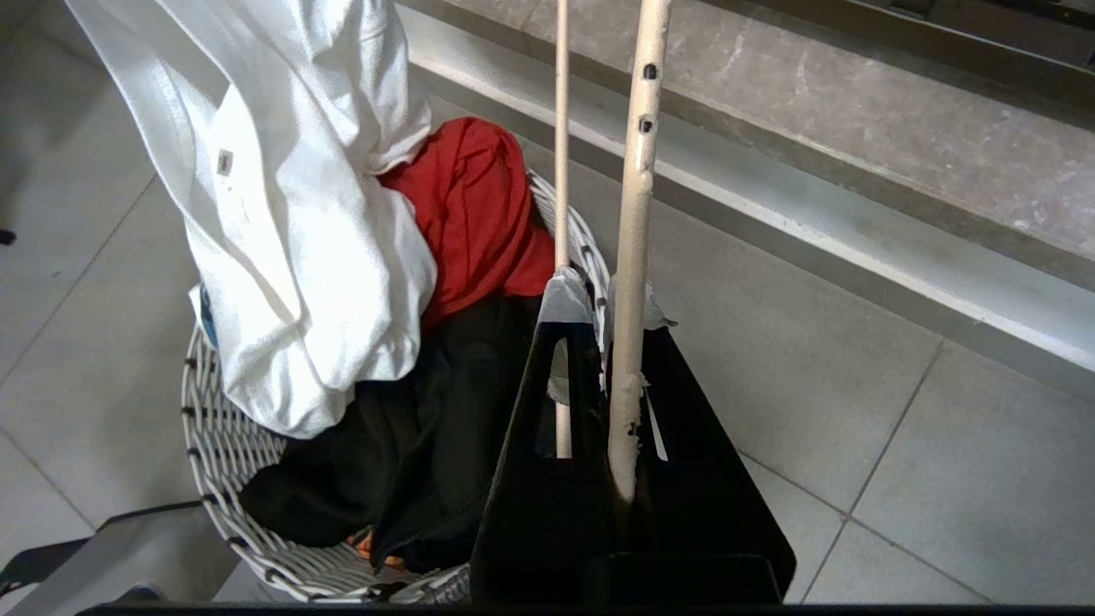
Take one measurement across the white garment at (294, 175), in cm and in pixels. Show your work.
Real span ≈ 16.8 cm
Edge pixels: (184, 220), (429, 121)
Span in pixels = √((429 − 184)² + (220 − 121)²) = 264 px
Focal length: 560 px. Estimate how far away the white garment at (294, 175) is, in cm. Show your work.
Distance = focal length × real span / span in pixels = 560 × 16.8 / 264 = 35.6 cm
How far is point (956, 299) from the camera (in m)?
0.561
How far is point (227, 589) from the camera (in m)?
0.500
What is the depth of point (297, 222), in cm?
34.4
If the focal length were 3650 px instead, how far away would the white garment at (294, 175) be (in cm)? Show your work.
Distance = focal length × real span / span in pixels = 3650 × 16.8 / 264 = 232.3 cm
